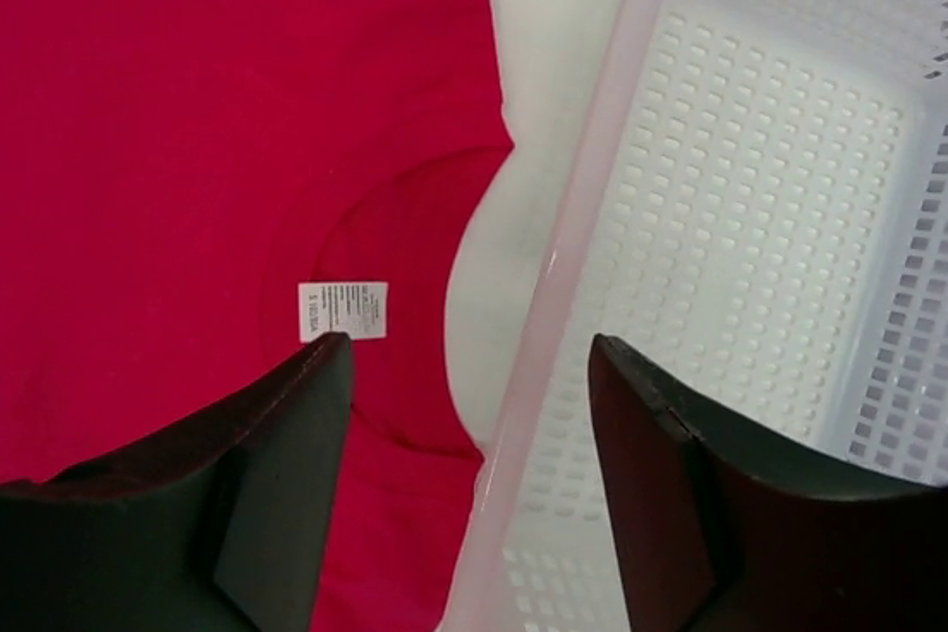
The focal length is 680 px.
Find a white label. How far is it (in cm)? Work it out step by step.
Location: (349, 308)
Opposite edges: (299, 312), (385, 310)
Size in the image = √((385 − 299)² + (312 − 310)²) = 86 px
Physical size ≈ 3.8 cm
Distance from the camera = focal length × physical size / size in the image = 680 × 3.8 / 86 = 30.0 cm
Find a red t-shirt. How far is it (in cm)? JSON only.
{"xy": [212, 93], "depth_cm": 28.0}
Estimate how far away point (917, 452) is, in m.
0.345
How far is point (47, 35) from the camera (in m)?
0.261
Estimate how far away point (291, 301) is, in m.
0.297
